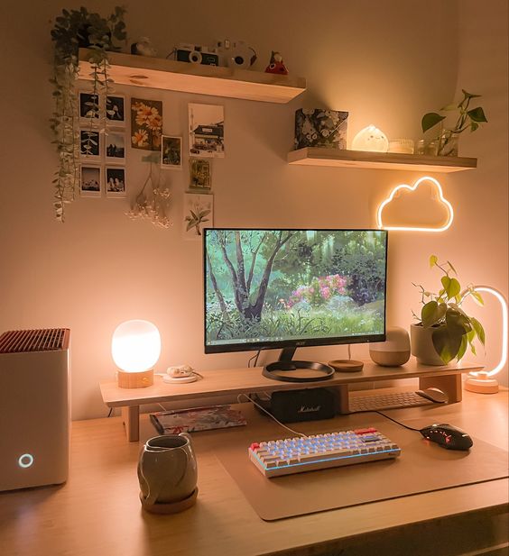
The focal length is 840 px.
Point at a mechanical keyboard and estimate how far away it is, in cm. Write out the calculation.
Position in the image: (320, 451)
Edges: (250, 458), (394, 443)
Apparent size = √((394 − 250)² + (458 − 443)²) = 145 px
True size ≈ 32.5 cm
Depth = focal length × true size / apparent size = 840 × 32.5 / 145 = 188.3 cm
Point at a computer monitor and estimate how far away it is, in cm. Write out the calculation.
Position in the image: (293, 287)
Edges: (205, 293), (385, 282)
Apparent size = √((385 − 205)² + (293 − 282)²) = 180 px
True size ≈ 47.2 cm
Depth = focal length × true size / apparent size = 840 × 47.2 / 180 = 220.3 cm
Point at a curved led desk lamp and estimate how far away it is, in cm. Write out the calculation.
Position in the image: (487, 376)
Edges: (484, 393), (499, 292)
Apparent size = √((499 − 484)² + (393 − 292)²) = 102 px
True size ≈ 30.1 cm
Depth = focal length × true size / apparent size = 840 × 30.1 / 102 = 247.9 cm
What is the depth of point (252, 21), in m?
2.293
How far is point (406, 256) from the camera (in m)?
2.557
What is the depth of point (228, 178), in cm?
230.1
